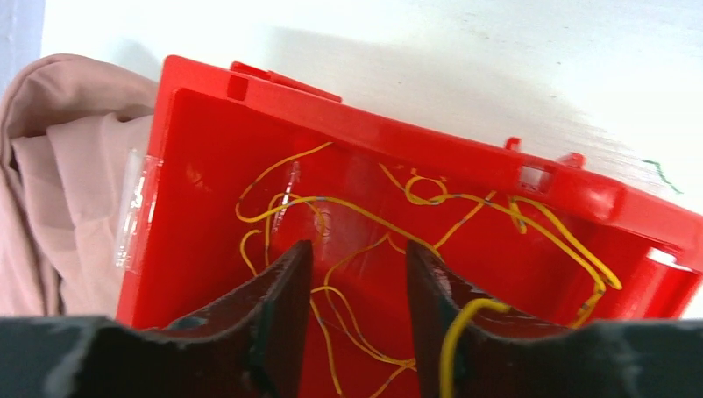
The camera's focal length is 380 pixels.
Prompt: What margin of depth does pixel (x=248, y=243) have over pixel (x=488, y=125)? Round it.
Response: Approximately 3 cm

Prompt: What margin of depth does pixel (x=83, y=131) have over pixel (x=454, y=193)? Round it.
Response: Approximately 4 cm

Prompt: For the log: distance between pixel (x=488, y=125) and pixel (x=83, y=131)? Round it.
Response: Approximately 20 cm

